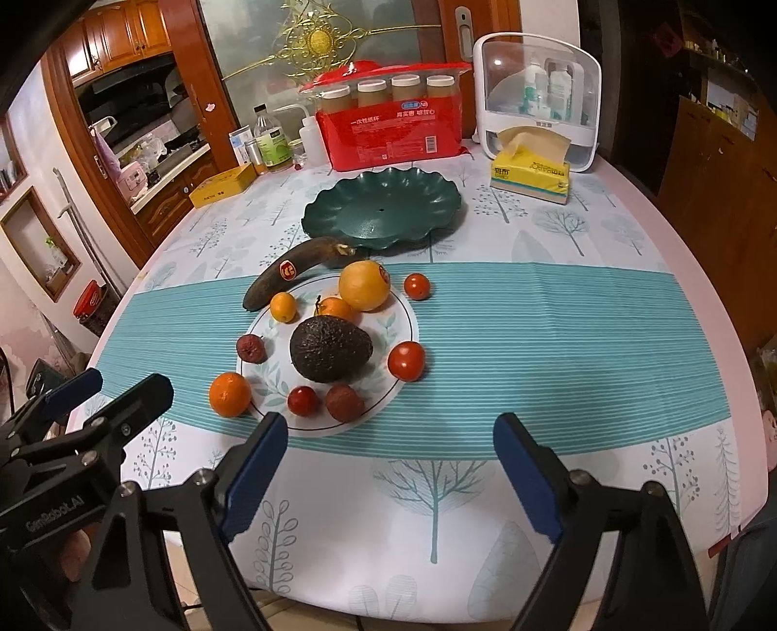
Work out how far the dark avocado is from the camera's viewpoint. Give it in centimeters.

23.9

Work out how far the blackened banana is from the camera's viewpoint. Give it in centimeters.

34.2

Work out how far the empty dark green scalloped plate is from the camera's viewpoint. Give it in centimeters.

42.4

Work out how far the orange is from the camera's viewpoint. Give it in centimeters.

24.6

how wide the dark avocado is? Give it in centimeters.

7.0

